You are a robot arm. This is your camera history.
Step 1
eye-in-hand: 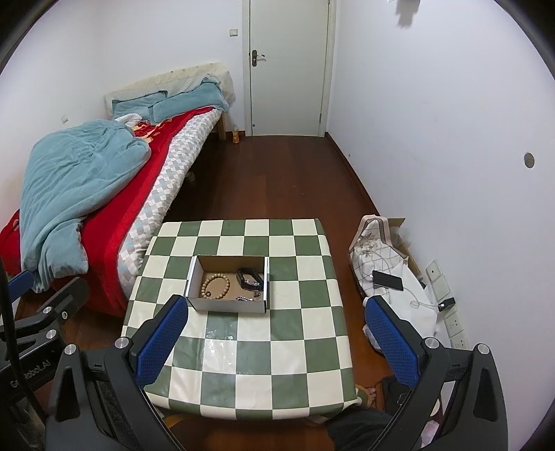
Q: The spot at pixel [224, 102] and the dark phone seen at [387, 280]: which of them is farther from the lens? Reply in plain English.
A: Farther: the spot at pixel [224, 102]
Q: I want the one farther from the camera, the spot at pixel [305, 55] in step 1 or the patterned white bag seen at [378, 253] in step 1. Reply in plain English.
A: I'd go with the spot at pixel [305, 55] in step 1.
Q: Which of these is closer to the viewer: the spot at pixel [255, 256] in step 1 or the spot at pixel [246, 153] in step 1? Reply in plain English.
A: The spot at pixel [255, 256] in step 1 sits closer.
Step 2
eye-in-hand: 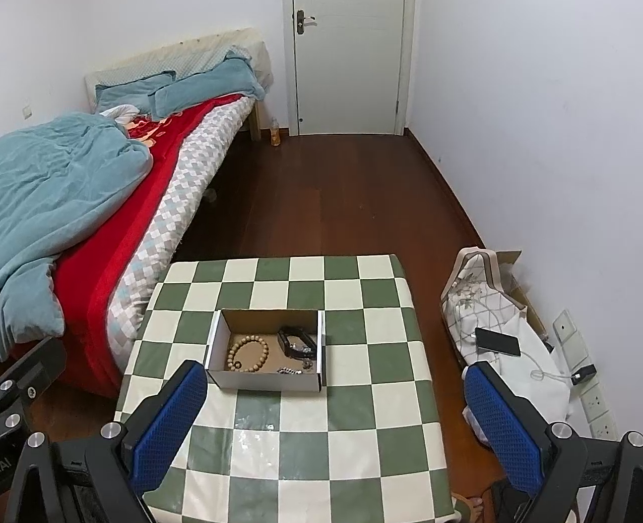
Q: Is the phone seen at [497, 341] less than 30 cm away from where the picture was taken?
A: No.
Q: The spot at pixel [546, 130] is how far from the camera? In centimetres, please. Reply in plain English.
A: 77 cm.
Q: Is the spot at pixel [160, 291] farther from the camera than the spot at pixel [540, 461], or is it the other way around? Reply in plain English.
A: Probably the spot at pixel [160, 291].
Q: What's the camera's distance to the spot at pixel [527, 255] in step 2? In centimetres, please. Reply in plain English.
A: That's 96 cm.
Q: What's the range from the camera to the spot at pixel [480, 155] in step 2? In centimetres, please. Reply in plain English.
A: It's roughly 125 cm from the lens.
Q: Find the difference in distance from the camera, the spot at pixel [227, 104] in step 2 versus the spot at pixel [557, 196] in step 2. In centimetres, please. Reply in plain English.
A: 86 cm more distance.
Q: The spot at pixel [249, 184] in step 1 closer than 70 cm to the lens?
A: No.
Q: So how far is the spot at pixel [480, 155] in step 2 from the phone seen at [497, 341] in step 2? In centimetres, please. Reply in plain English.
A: Around 89 cm.
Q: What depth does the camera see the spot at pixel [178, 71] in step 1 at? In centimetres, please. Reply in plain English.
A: Approximately 160 cm.
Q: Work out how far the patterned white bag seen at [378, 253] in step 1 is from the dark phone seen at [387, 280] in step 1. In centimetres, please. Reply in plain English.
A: That's roughly 16 cm.
